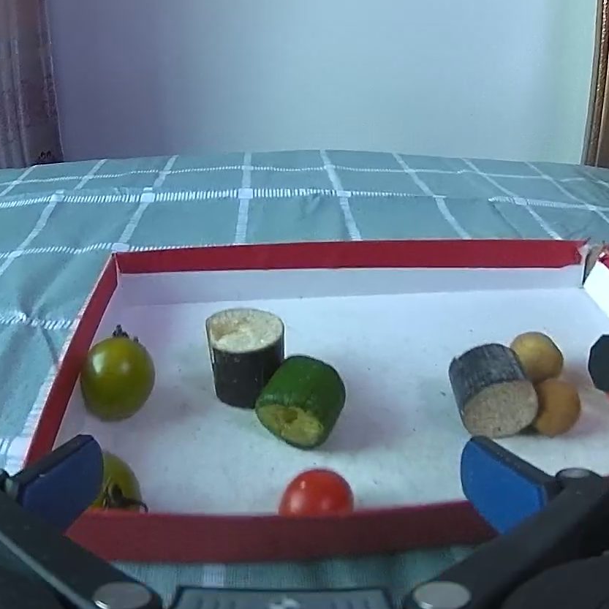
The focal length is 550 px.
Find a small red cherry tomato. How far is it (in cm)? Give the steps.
Position in the image: (315, 493)
Edges: (283, 492), (352, 491)
Size in the image = √((352 − 283)² + (492 − 491)²) = 69 px
Real size ≈ 2.3 cm
Distance from the camera = focal length × real size ÷ size in the image = 550 × 2.3 ÷ 69 = 18.3 cm
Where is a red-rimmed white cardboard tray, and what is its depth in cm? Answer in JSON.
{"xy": [270, 536], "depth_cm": 16.3}
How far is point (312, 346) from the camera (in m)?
0.286
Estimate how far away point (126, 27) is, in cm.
109.8
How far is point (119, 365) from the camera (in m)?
0.227
